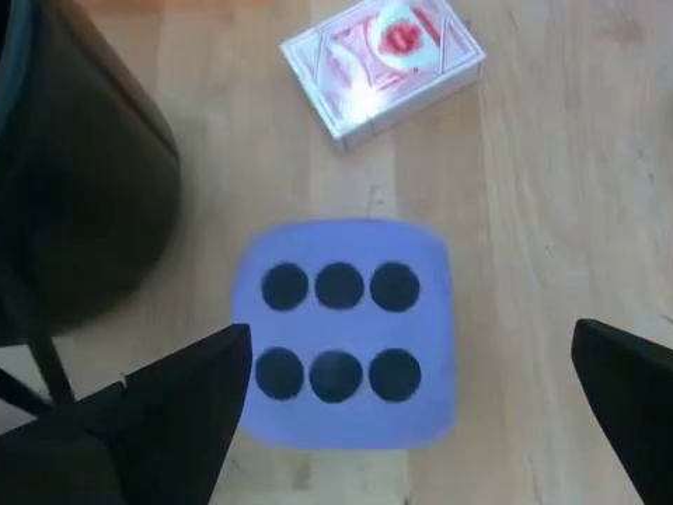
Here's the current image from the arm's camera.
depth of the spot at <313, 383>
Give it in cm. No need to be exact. I'd say 15 centimetres.
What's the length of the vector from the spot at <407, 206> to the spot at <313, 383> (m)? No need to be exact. I'd say 0.12 metres.
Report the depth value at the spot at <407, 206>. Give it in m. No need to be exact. It's about 0.24 metres away.
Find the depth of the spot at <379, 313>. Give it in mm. About 150 millimetres from the camera.
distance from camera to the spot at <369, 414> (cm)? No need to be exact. Roughly 14 centimetres from the viewpoint.
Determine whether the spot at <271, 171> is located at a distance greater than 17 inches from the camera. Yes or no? no
